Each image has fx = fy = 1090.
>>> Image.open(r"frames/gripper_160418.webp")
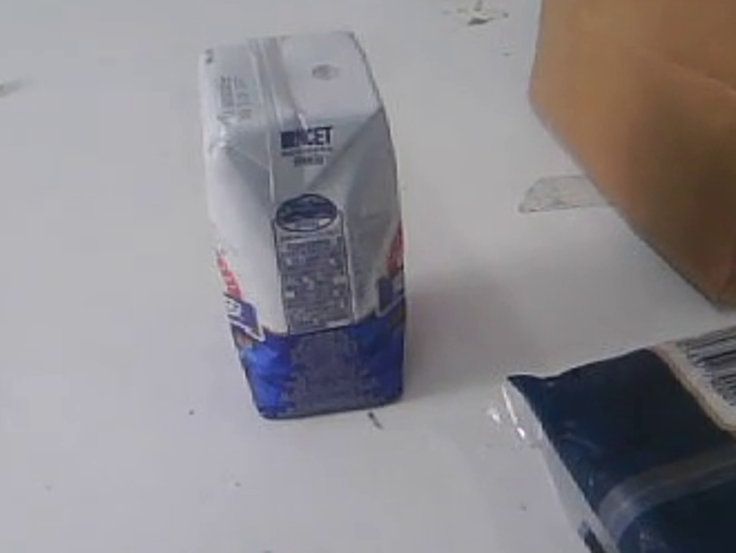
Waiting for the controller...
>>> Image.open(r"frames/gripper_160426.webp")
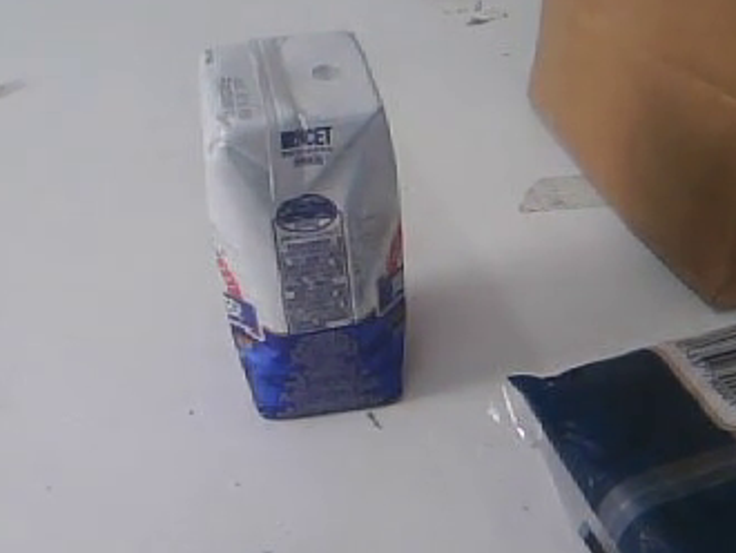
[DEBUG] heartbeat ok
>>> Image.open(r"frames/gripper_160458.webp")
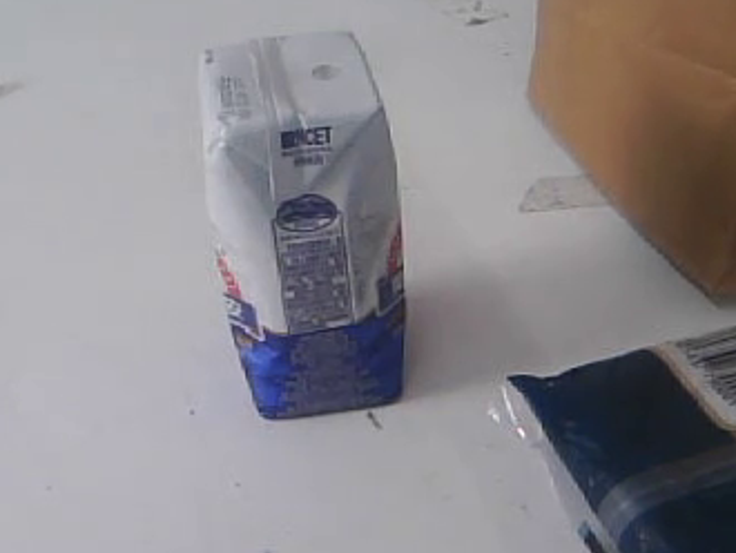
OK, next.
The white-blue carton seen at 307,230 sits 283mm from the camera.
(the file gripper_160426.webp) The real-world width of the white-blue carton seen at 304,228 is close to 50mm.
